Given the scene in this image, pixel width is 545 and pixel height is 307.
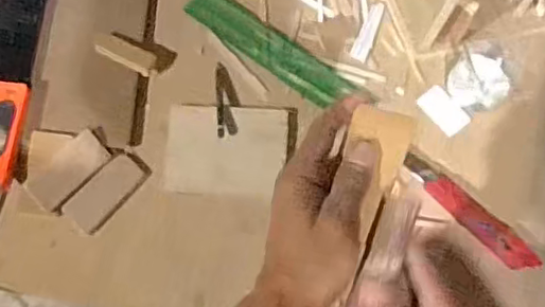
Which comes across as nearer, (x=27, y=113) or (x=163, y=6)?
(x=27, y=113)

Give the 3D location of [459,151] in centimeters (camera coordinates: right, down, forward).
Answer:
(20.5, -0.2, 73.8)

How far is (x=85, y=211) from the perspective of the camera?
0.675 meters

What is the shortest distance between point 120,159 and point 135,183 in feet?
0.101

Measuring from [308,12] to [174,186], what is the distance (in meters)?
0.262

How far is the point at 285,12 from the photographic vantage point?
0.772m

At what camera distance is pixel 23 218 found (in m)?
0.666

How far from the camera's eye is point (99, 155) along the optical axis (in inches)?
27.02

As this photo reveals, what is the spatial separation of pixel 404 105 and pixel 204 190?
9.71 inches

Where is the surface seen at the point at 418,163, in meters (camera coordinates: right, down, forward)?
(0.154, 0.010, 0.712)

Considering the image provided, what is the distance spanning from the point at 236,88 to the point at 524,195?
32.9 centimetres

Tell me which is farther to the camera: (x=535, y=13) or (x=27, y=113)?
(x=535, y=13)

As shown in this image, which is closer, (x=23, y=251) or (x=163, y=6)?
(x=23, y=251)

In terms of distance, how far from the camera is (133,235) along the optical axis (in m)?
0.680

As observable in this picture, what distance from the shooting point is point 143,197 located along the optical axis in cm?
68.7

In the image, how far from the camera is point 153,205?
68.6cm

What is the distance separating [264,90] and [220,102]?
0.059 meters

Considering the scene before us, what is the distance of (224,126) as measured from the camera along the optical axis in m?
0.702

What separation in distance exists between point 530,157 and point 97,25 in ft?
1.642

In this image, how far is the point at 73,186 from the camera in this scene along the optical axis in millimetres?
675

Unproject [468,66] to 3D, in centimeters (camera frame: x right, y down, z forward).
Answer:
(21.5, -9.7, 73.7)
